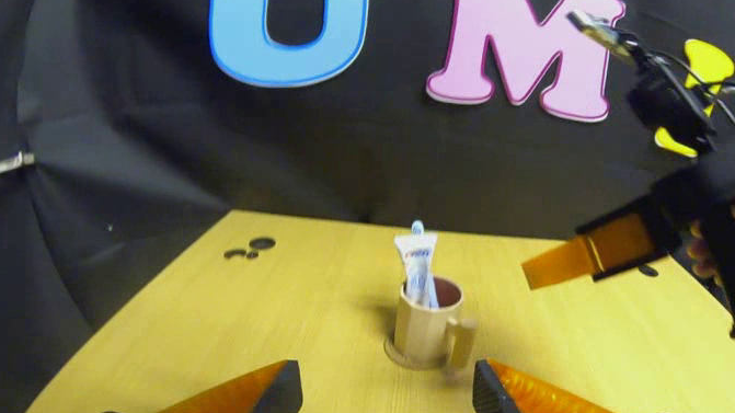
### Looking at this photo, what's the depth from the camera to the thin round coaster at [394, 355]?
40.4 centimetres.

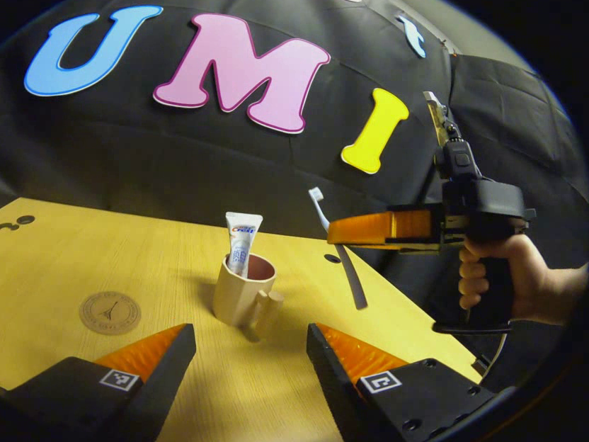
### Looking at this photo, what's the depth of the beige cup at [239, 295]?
24.7 centimetres.

